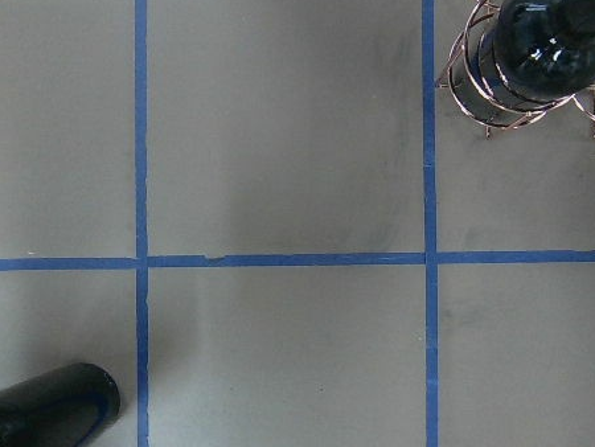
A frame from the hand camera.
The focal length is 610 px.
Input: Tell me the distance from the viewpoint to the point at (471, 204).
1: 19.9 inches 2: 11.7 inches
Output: 1: 19.9 inches
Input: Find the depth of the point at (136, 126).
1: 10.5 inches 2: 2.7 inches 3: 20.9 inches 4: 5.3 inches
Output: 3: 20.9 inches
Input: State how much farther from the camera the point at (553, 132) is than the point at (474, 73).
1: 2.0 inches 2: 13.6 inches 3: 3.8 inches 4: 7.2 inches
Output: 3: 3.8 inches
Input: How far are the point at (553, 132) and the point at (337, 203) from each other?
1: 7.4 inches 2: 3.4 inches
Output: 1: 7.4 inches
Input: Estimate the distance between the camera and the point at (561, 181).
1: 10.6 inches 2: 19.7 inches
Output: 2: 19.7 inches
